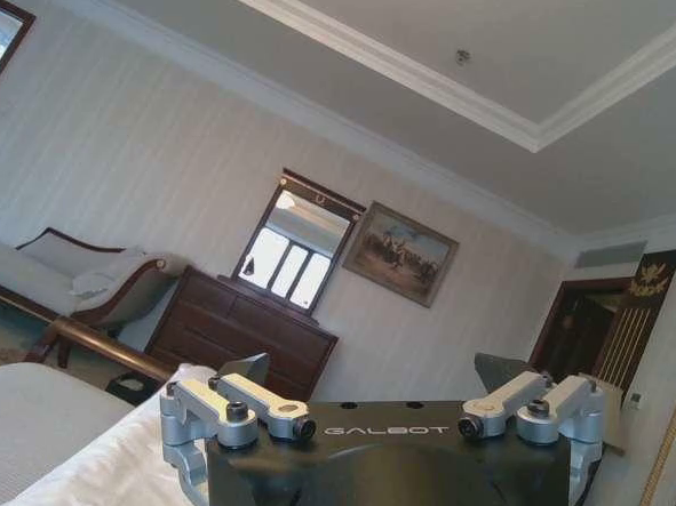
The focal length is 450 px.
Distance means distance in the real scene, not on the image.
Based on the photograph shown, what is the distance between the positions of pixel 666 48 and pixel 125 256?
3.361 meters

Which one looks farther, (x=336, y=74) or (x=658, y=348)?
(x=336, y=74)

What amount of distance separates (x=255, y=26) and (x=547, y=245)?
284.9 cm

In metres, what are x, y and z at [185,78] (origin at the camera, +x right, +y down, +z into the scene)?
(-1.237, -1.426, 3.708)

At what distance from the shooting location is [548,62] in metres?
2.254

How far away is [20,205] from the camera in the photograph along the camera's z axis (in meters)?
3.500

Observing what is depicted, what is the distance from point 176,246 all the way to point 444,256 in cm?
215.5

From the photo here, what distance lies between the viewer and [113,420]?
1349 mm

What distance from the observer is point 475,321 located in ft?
12.120

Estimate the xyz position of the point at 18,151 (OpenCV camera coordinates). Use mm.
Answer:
(-2474, -790, 3541)

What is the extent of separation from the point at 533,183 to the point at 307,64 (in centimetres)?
182.6

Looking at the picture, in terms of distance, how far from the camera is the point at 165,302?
3.445 metres

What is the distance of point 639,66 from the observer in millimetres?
1970

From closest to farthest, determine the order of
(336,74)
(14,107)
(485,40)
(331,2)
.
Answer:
(485,40)
(331,2)
(336,74)
(14,107)

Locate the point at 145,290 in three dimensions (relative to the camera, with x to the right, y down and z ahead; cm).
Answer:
(-128.4, 25.4, 303.7)

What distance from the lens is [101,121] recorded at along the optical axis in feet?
11.865

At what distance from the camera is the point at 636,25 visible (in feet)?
6.050

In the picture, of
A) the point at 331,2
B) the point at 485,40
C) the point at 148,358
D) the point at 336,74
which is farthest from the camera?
the point at 336,74

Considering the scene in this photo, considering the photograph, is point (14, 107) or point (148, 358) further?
point (14, 107)

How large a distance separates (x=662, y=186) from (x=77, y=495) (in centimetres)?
306.3

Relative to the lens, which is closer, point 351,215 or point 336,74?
point 336,74

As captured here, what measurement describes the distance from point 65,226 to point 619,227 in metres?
4.193

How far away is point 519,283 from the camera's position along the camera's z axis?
375.9cm
